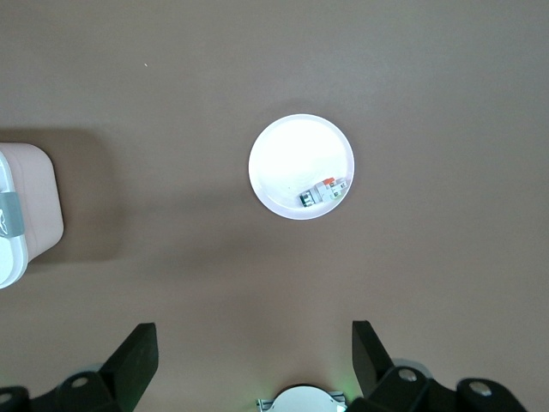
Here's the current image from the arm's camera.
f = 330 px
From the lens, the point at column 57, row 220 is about six hundred three millimetres away.
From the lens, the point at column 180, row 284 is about six hundred fifty-five millimetres away.
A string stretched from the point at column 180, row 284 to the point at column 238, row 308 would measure one hundred twenty-four millimetres.
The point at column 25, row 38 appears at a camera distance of five hundred sixty millimetres.
